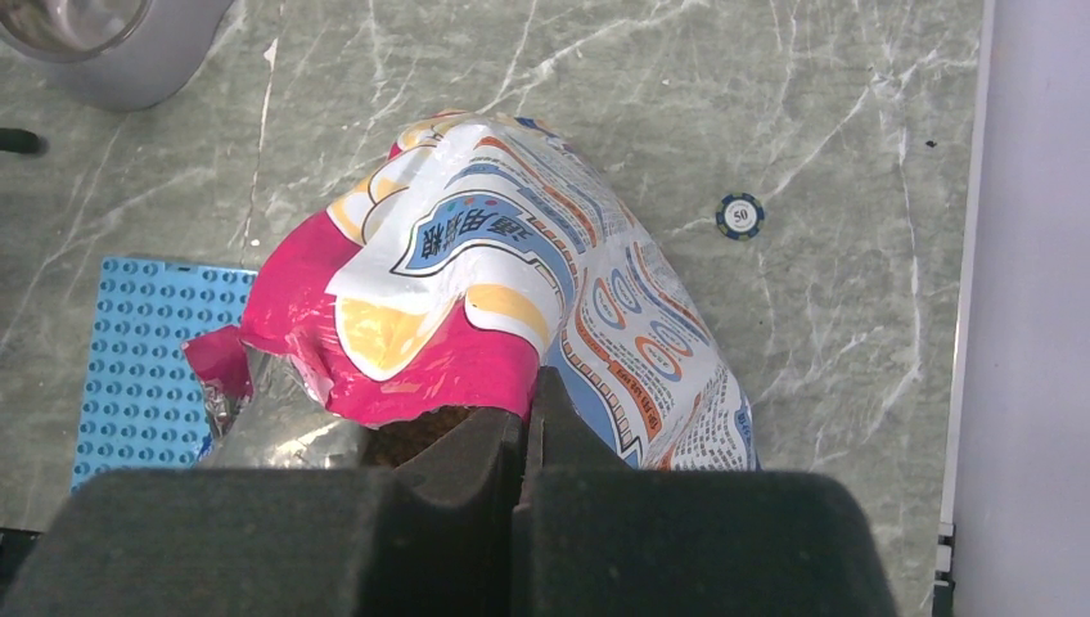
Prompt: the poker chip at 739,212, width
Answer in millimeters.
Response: ~40 millimeters

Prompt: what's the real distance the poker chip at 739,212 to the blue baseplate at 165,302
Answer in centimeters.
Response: ~47.2 centimeters

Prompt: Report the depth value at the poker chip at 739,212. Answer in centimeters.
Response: ~46.6 centimeters

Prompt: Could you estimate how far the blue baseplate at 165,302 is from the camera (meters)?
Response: ~0.440 meters

